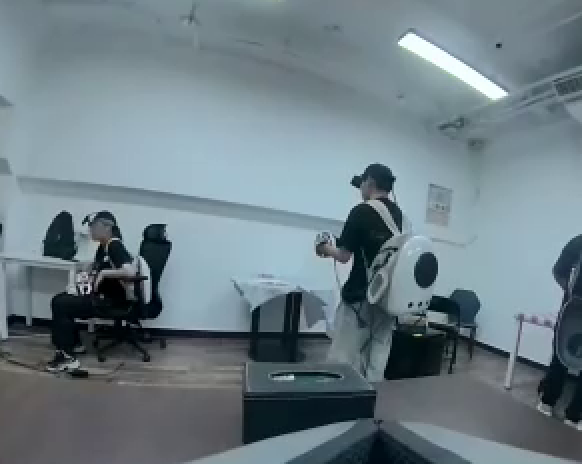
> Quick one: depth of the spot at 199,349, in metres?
Approximately 3.192 metres.
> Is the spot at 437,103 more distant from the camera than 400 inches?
Nope
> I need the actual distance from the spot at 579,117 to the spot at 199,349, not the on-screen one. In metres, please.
It comes to 4.989 metres.
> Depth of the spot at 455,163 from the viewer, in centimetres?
The spot at 455,163 sits about 439.7 centimetres away.
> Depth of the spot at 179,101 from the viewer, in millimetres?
Roughly 3572 millimetres from the viewpoint.
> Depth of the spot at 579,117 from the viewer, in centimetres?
Maybe 236.2 centimetres.
